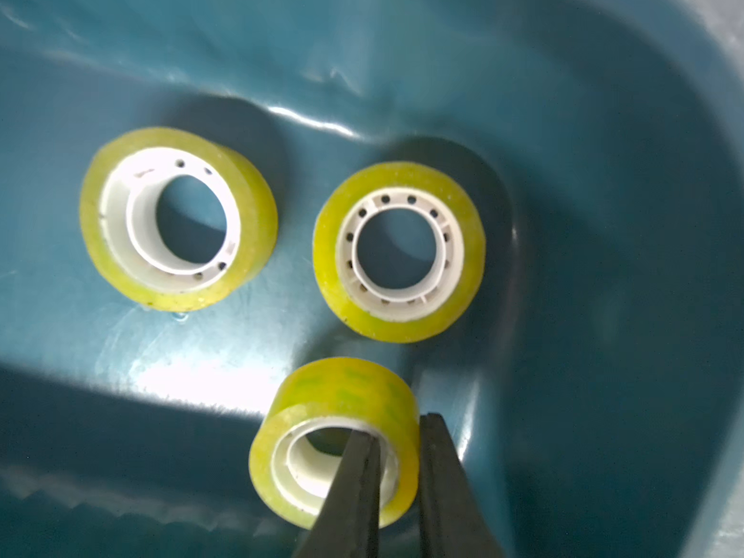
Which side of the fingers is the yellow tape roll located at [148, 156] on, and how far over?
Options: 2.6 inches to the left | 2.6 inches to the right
2.6 inches to the left

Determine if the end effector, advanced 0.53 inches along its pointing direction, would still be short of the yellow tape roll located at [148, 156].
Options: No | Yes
Yes

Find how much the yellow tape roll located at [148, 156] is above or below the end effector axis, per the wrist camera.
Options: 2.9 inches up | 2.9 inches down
2.9 inches up

